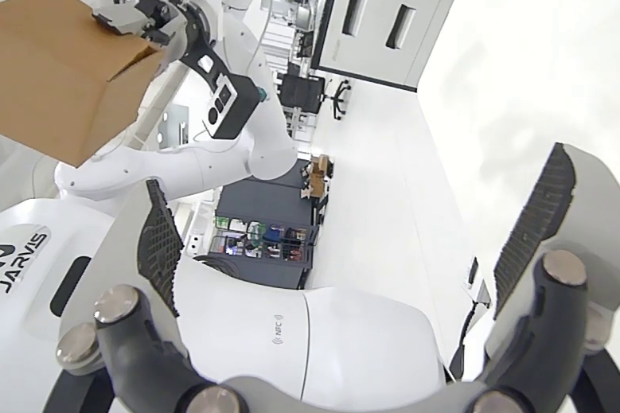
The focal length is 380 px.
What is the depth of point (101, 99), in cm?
24.7
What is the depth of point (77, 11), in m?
0.27
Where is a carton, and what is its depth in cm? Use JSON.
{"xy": [49, 70], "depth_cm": 23.0}
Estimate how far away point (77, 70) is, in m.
0.23
